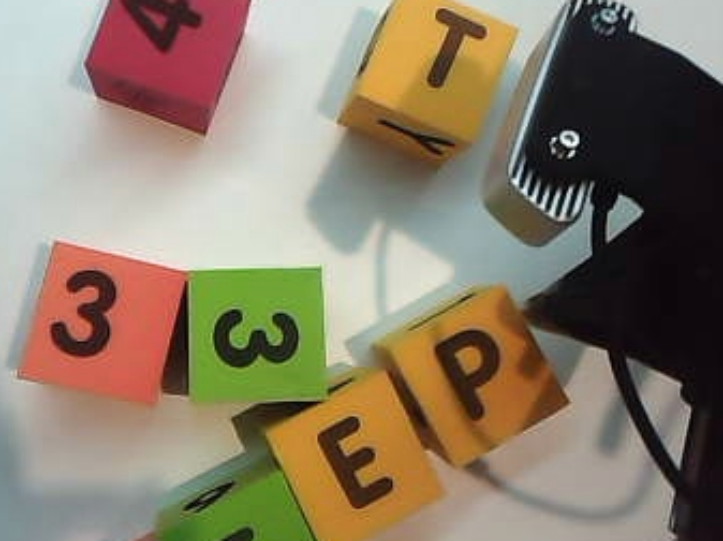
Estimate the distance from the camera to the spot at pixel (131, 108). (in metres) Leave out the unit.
0.406
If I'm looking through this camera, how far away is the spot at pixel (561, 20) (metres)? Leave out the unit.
0.281
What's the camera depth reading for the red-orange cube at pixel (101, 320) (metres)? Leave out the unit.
0.349
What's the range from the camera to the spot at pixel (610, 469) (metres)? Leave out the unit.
0.433
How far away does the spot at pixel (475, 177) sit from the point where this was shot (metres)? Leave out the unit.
0.432
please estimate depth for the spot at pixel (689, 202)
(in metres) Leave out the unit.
0.268
